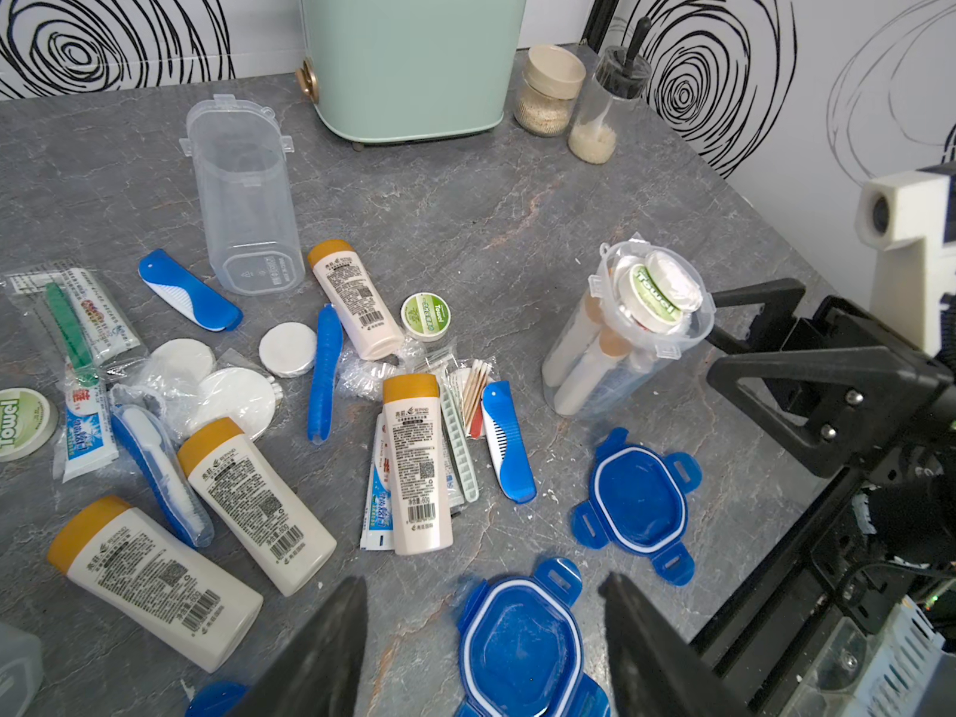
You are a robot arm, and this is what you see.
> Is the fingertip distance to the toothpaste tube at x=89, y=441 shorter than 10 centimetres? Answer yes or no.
No
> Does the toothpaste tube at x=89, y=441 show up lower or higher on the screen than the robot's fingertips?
Higher.
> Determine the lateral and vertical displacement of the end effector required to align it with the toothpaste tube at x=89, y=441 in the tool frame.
25.0 centimetres left, 6.9 centimetres down.
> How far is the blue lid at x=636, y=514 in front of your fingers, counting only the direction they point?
Approximately 18.3 centimetres.
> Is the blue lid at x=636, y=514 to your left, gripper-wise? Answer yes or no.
No
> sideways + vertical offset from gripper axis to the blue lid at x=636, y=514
12.8 centimetres right, 16.8 centimetres down.
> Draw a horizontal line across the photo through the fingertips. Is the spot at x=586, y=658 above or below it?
Below.
